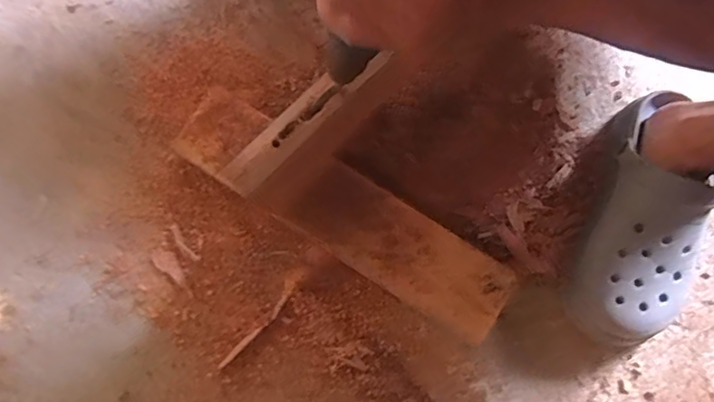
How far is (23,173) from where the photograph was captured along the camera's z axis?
1.789ft

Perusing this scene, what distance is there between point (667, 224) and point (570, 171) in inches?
4.37

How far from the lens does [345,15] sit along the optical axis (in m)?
0.30

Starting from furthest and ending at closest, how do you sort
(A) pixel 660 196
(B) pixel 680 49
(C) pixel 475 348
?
(C) pixel 475 348
(A) pixel 660 196
(B) pixel 680 49

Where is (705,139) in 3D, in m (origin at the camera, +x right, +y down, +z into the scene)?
(0.308, -0.054, 0.461)

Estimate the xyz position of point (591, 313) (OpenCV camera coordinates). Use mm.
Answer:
(218, 105, 486)

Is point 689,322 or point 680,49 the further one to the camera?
point 689,322

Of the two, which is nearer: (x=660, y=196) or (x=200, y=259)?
(x=660, y=196)

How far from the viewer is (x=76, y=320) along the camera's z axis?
0.52 m

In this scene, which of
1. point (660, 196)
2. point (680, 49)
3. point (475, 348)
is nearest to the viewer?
point (680, 49)

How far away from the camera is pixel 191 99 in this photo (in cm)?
56.3

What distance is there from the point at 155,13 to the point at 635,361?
2.093ft

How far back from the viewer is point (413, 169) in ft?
1.82

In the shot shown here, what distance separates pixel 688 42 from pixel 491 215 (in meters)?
0.24

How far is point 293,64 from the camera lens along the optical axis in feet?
1.90

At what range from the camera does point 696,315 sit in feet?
1.77

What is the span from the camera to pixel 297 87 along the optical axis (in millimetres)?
571

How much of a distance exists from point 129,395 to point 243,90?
1.084 feet

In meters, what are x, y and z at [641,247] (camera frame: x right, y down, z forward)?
(0.266, 0.044, 0.486)

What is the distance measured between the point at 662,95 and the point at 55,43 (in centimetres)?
65.8

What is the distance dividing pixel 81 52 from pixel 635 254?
611mm

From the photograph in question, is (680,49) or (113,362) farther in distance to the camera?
(113,362)

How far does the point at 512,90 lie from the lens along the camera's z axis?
1.919 ft
